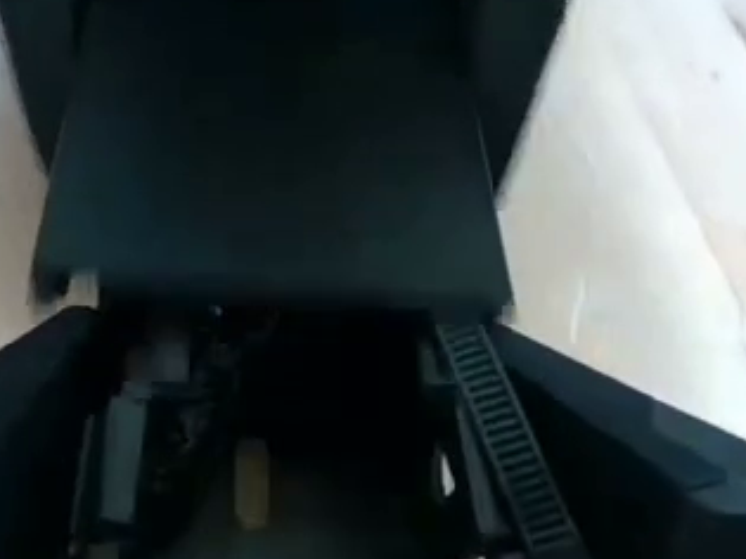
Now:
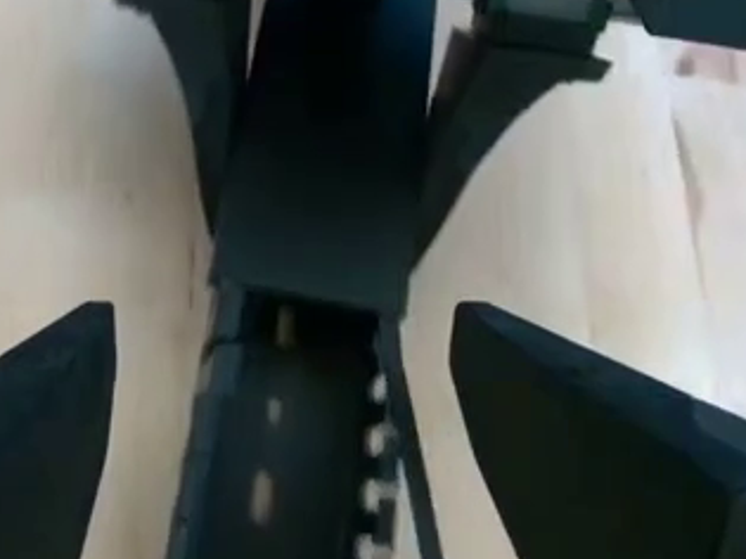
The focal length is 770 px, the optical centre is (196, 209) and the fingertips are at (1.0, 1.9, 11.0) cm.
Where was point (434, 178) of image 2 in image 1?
[494, 34]
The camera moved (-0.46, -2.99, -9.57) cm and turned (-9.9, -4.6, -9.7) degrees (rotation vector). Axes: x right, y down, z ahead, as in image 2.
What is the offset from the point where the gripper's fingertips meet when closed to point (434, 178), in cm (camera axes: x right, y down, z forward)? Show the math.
Match in image 1: (494, 34)
Lens distortion: small
With the camera's turn undone = (494, 34) rotated by (9.9, 4.6, 9.7) degrees = (625, -58)
Disparity in y = -58 − 178 = -236 px
Pixels from centre = -58 − 209 = -267 px
Depth = (focal length × move down − pixels from centre × move ahead) ÷ disparity = (770 × (-2.99) − (-267) × (-9.57)) ÷ (-236) = (-2302.3 − 2555.19) ÷ (-236) = -4857.49 ÷ (-236) = 20.6 cm
Right of the camera = (x − centre x) × depth ÷ focal length = (434 − 196) × 20.6 ÷ 770 = 6.4 cm
Down from the camera = (y − centre y) × depth ÷ focal length = (178 − 209) × 20.6 ÷ 770 = -0.8 cm
Offset = (right, down, depth) − fingertips = (6.4, -0.8, 20.6) − (1.0, 1.9, 11.0) = (5.4, -2.7, 9.6) cm
If I closed now, would that point be between the fingertips? no
